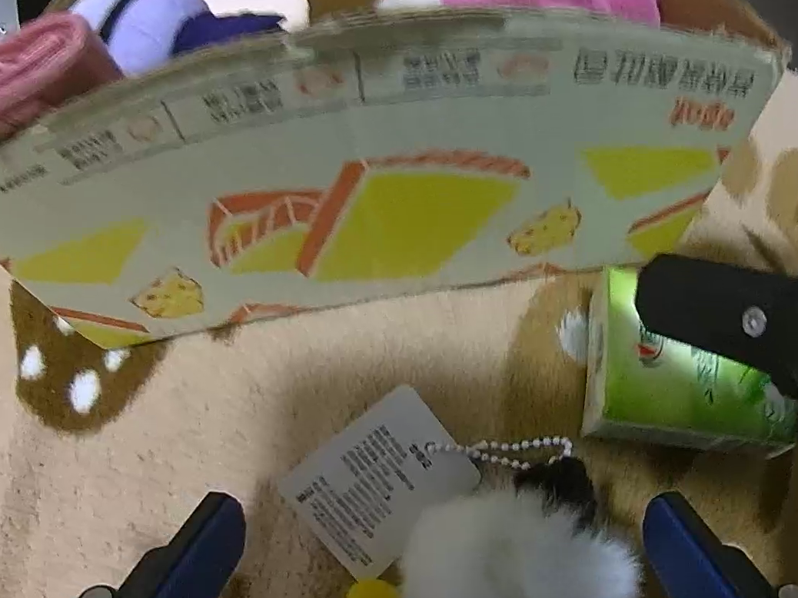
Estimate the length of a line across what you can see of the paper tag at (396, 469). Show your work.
True span: about 5.0 cm
Opposite edges: (319, 536), (444, 429)
Apparent span = sqrt((444 - 319)^2 + (536 - 429)^2) = 165 px
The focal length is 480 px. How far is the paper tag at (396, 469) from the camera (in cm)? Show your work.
Depth = focal length * true span / apparent span = 480 * 5.0 / 165 = 14.5 cm
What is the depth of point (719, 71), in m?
0.089
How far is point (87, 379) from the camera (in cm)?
15.6
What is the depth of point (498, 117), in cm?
10.0
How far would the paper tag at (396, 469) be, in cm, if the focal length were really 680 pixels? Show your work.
Depth = focal length * true span / apparent span = 680 * 5.0 / 165 = 20.6 cm
